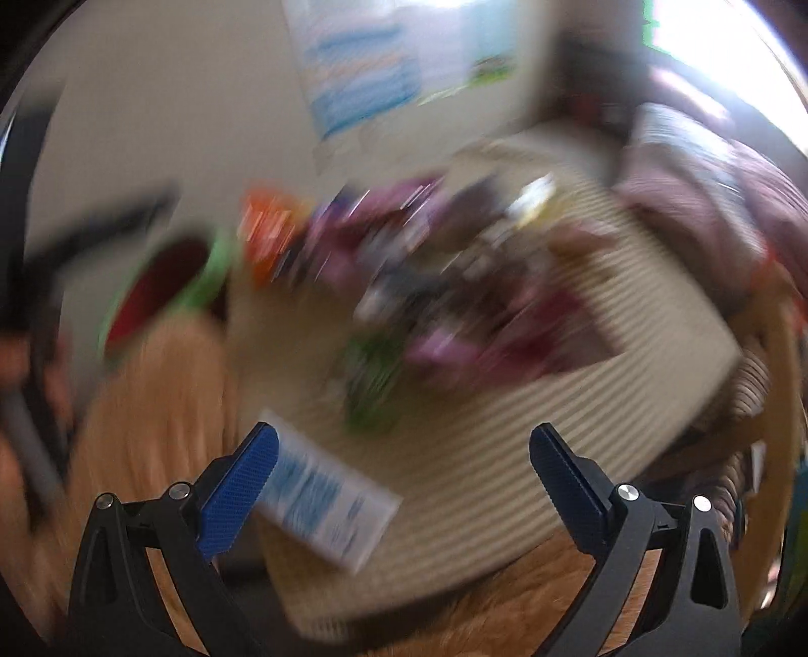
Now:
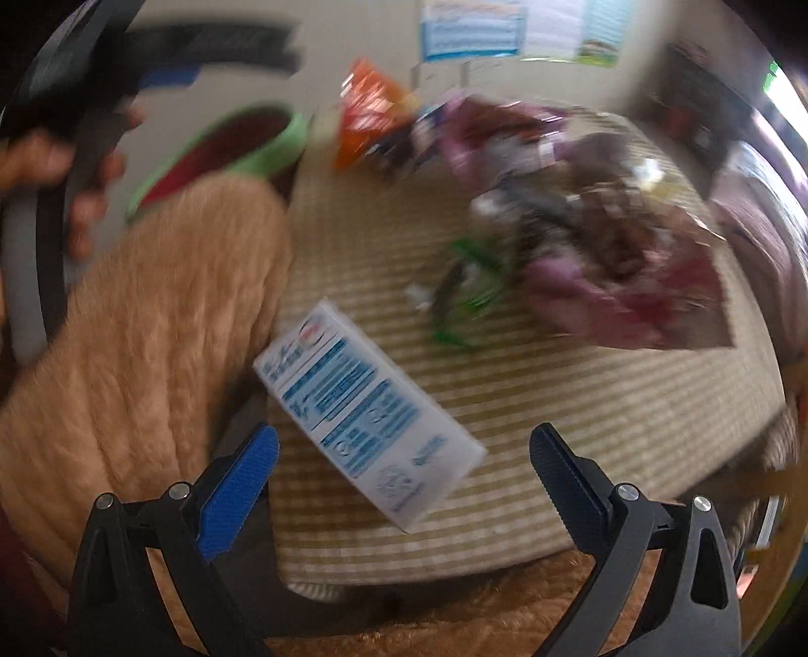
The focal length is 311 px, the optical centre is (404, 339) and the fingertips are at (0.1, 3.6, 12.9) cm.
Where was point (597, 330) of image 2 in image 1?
[485, 380]
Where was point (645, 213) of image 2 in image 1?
[509, 262]
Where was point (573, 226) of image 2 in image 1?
[448, 295]
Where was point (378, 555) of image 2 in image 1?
[353, 592]
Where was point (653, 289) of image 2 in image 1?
[528, 329]
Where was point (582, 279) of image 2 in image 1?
[458, 344]
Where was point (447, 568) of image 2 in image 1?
[407, 593]
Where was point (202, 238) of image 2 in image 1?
[167, 385]
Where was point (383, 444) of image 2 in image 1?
[325, 510]
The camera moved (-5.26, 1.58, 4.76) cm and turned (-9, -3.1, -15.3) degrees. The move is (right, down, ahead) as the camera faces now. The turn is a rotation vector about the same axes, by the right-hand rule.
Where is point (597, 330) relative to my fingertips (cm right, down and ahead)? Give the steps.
Same point in image 1: (485, 380)
Lens distortion: too large to triangulate
Depth by eye ≈ 14.8 cm
Right of the camera ≈ 10.7 cm
Down from the camera ≈ -0.5 cm
Offset = (right, down, depth) − fingertips = (10.7, -0.5, 14.8) − (0.1, 3.6, 12.9) = (10.6, -4.1, 1.9) cm
Between the fingers? no
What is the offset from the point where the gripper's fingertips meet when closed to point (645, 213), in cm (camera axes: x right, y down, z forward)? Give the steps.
Same point in image 1: (509, 262)
Lens distortion: too large to triangulate
Depth by eye ≈ 14.9 cm
Right of the camera ≈ 16.2 cm
Down from the camera ≈ -8.6 cm
Offset = (right, down, depth) − fingertips = (16.2, -8.6, 14.9) − (0.1, 3.6, 12.9) = (16.1, -12.2, 2.0) cm
Between the fingers? no
